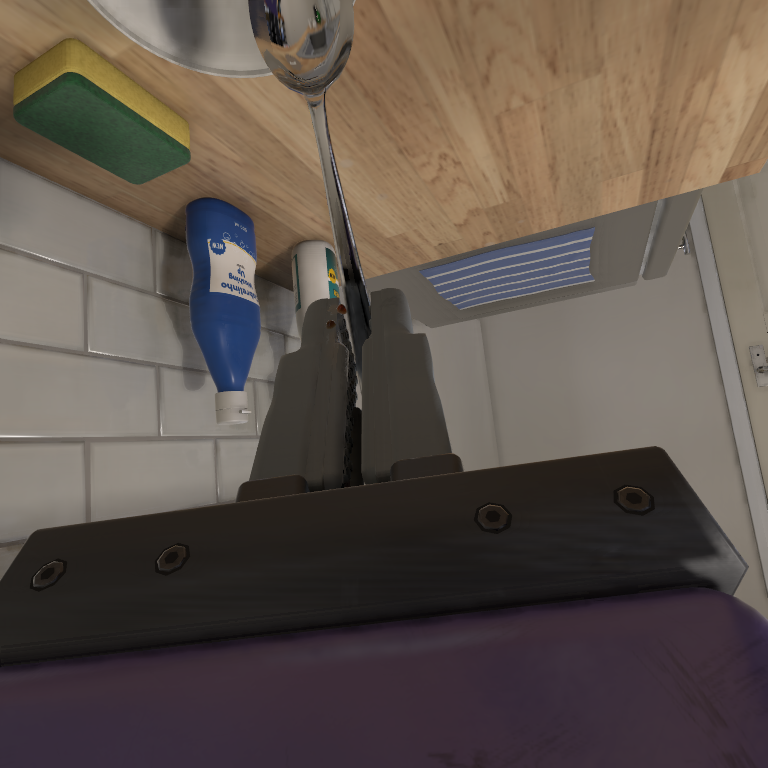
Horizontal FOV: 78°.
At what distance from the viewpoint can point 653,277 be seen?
107.7 centimetres

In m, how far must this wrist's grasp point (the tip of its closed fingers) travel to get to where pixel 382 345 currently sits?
0.036

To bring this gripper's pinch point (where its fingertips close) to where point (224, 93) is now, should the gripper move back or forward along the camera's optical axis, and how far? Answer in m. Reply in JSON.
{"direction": "forward", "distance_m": 0.192}

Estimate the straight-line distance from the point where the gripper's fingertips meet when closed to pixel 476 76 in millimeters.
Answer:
302

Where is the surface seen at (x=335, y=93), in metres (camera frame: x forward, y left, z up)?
(0.355, 0.037, 0.219)

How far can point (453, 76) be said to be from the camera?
350 mm

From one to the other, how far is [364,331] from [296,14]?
3.66 inches

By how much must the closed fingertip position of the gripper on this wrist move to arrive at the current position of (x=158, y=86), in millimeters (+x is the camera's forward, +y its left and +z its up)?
(180, 152, 193)

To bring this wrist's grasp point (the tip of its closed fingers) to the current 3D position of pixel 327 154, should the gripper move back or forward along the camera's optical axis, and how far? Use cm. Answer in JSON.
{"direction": "back", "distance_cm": 1.9}

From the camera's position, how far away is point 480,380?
1.953m

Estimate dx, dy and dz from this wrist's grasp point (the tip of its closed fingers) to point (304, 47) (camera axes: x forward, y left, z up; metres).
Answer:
(-0.015, 0.016, 0.081)

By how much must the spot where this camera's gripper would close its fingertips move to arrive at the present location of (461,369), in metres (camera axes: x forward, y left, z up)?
(1.537, -0.284, 0.035)

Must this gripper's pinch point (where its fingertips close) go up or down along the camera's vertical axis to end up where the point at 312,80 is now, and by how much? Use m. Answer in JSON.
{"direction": "up", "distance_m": 0.071}

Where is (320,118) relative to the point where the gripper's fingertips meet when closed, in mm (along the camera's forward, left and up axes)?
(-22, 11, 57)

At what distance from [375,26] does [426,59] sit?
0.152 feet

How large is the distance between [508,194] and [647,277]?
0.720 m

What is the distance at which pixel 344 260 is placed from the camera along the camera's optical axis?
5.73 inches

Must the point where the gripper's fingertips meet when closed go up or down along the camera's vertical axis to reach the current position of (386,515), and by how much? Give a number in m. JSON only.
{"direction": "down", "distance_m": 0.035}

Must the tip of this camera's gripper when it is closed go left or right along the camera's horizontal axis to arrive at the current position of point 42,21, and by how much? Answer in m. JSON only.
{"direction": "left", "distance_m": 0.194}

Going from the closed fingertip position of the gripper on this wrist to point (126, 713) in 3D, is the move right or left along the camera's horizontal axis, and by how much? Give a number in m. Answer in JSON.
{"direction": "left", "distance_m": 0.020}
